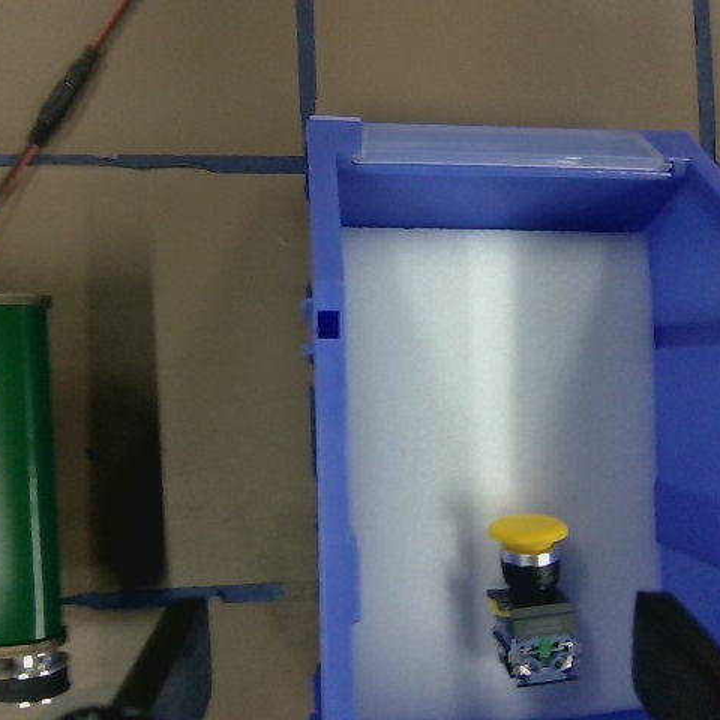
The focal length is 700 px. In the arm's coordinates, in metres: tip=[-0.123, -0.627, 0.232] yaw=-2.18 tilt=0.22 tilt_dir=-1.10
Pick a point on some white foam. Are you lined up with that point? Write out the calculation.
White foam: pixel (501, 344)
Where the gripper would land: (350, 505)
Offset right in the picture: about 0.081 m
Offset up in the picture: about 0.082 m
Picture right, in the arm's axes = (cos(yaw), sin(yaw)) = (cos(-2.18), sin(-2.18)) = (-0.572, -0.820)
Picture up, in the arm's axes = (-sin(yaw), cos(yaw)) = (0.820, -0.572)
Move = offset right * picture right + offset up * picture up = 0.081 * (-0.572, -0.820) + 0.082 * (0.820, -0.572) = (0.021, -0.113) m
Goal = tip + move = (-0.123, -0.627) + (0.021, -0.113) = (-0.102, -0.740) m
Distance to move = sqrt(0.021^2 + (-0.113)^2) = 0.115 m
Lined up (within 0.02 m)? 0.115 >= 0.02, so no
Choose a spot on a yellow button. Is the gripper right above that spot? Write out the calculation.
Yellow button: pixel (521, 533)
Where the gripper would land: (350, 505)
Offset right in the picture: about 0.082 m
Offset up in the picture: about -0.013 m
Picture right, in the arm's axes = (cos(yaw), sin(yaw)) = (cos(-2.18), sin(-2.18)) = (-0.572, -0.820)
Picture up, in the arm's axes = (-sin(yaw), cos(yaw)) = (0.820, -0.572)
Move = offset right * picture right + offset up * picture up = 0.082 * (-0.572, -0.820) + (-0.013) * (0.820, -0.572) = (-0.058, -0.060) m
Goal = tip + move = (-0.123, -0.627) + (-0.058, -0.060) = (-0.181, -0.687) m
Distance to move = sqrt((-0.058)^2 + (-0.060)^2) = 0.083 m
Lined up (within 0.02 m)? 0.083 >= 0.02, so no
